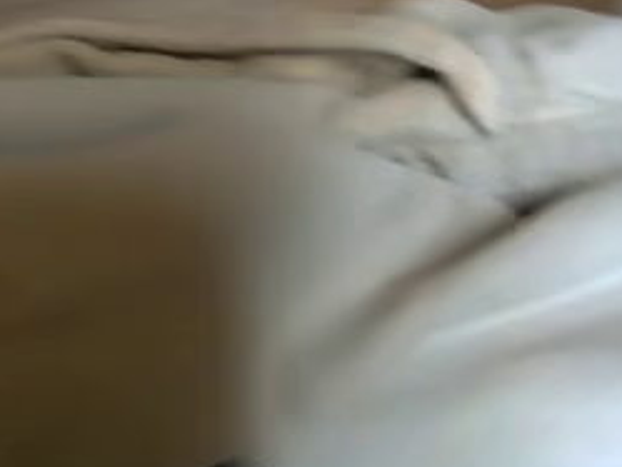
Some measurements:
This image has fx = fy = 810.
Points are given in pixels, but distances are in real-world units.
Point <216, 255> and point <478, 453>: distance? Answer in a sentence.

The 3D distance between point <216, 255> and point <478, 453> comes to 2 inches.

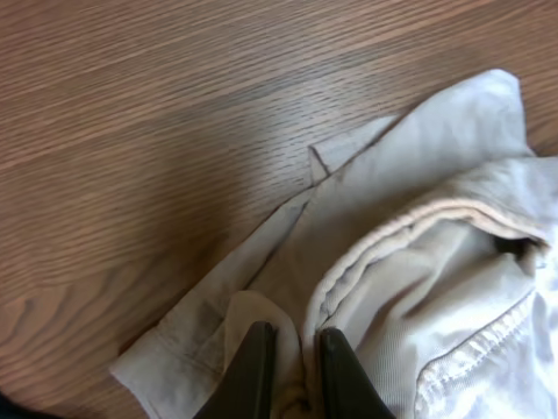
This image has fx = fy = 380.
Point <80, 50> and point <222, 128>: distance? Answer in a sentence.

The 3D distance between point <80, 50> and point <222, 128> comes to 4 inches.

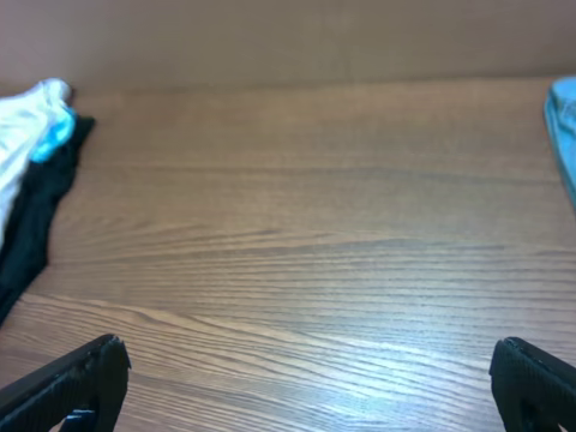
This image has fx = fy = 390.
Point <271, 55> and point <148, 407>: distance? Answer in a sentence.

The 3D distance between point <271, 55> and point <148, 407> comes to 19 inches.

